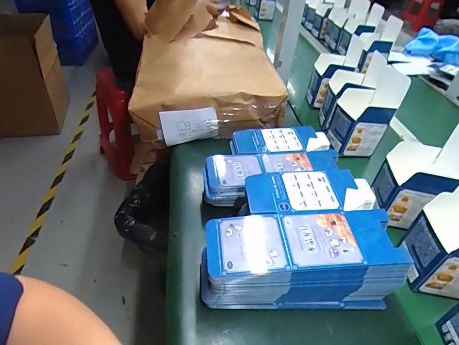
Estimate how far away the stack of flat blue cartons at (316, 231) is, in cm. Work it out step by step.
Edge pixels: (201, 260), (412, 261)
Actual span ≈ 30.1 cm
Span in the image = √((412 - 201)² + (261 - 260)²) = 211 px
Focal length ≈ 310 px
Depth = focal length × actual span / span in the image = 310 × 30.1 / 211 = 44.2 cm
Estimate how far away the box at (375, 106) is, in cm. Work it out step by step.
Edge pixels: (390, 66), (339, 155)
Actual span ≈ 22.0 cm
Span in the image = √((390 - 339)² + (155 - 66)²) = 103 px
Depth = focal length × actual span / span in the image = 310 × 22.0 / 103 = 66.2 cm
